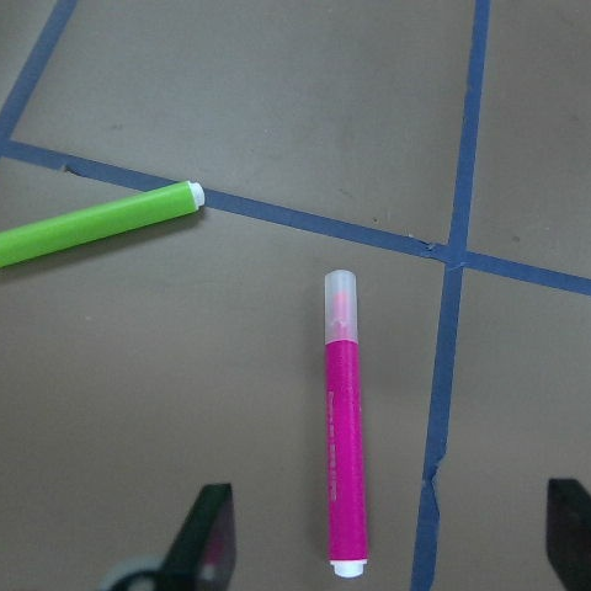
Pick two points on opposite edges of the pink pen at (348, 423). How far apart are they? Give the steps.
Physical span ≈ 1.5 cm
Edge pixels: (326, 423), (361, 423)
Span in the image = 361 - 326 = 35 px
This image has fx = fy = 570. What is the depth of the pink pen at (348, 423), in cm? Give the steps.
Distance from the camera = focal length × physical span / span in the image = 570 × 1.5 / 35 = 24.4 cm
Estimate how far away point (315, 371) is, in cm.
27.1
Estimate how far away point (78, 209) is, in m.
0.28
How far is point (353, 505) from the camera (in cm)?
24.2
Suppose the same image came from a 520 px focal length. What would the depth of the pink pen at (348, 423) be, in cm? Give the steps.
Distance from the camera = focal length × physical span / span in the image = 520 × 1.5 / 35 = 22.3 cm
